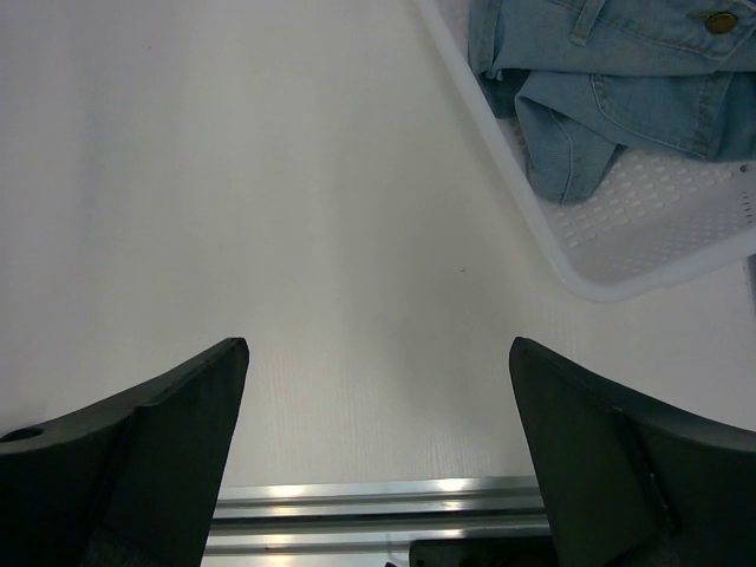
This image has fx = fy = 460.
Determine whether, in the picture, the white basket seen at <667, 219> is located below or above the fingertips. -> The white basket seen at <667, 219> appears above the fingertips in the picture.
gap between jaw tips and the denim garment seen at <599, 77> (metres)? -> 0.32 m, roughly.
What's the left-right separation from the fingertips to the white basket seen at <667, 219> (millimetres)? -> Estimate: 249 mm to the right.
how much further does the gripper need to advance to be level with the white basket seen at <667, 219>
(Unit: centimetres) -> Approximately 22 cm.
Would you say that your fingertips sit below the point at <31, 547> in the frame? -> No.
